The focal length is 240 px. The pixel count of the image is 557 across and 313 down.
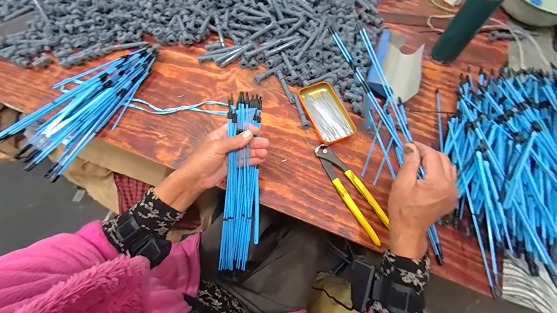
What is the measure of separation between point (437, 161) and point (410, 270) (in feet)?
0.47

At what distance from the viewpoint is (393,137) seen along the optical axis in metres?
0.51

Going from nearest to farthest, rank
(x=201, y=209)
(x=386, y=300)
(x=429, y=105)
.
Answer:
1. (x=386, y=300)
2. (x=429, y=105)
3. (x=201, y=209)

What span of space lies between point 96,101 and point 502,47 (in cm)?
99.7

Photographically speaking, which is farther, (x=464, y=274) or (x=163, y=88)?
(x=163, y=88)

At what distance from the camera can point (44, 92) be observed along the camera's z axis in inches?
23.18

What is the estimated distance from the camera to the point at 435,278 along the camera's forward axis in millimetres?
948

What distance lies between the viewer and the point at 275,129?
1.717 ft

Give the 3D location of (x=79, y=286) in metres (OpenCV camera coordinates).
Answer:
(-0.123, 0.081, 0.151)

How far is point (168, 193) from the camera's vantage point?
14.99 inches

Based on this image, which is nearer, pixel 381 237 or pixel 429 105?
pixel 381 237

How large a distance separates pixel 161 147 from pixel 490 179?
614 mm

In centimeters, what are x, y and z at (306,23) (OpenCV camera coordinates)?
(7.0, -33.2, 60.6)

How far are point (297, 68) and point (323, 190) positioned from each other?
30.1 cm

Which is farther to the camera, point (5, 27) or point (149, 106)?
point (5, 27)

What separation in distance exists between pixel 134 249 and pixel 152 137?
24.4 centimetres

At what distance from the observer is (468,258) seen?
418 millimetres

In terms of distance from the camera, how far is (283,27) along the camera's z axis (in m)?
0.61

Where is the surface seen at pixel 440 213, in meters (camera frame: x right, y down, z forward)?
(0.216, 0.075, 0.324)

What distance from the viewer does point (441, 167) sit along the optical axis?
0.32m

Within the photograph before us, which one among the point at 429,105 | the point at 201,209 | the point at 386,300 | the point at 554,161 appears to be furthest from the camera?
the point at 201,209

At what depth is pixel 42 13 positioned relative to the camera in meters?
0.67

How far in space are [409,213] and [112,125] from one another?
600mm
